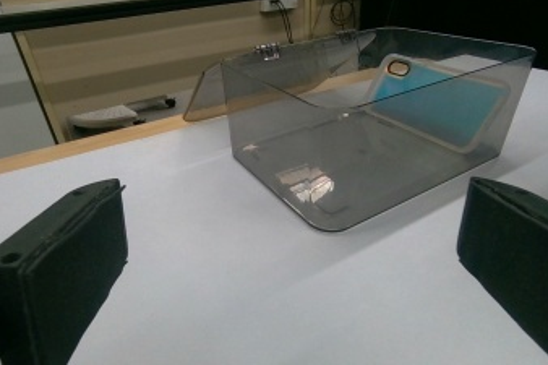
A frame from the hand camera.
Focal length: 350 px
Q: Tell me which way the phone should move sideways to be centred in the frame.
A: Left
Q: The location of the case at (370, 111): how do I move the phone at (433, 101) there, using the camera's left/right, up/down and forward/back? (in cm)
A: Left: 5.2 cm / down: 1.1 cm / back: 2.6 cm
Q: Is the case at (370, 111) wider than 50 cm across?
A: No
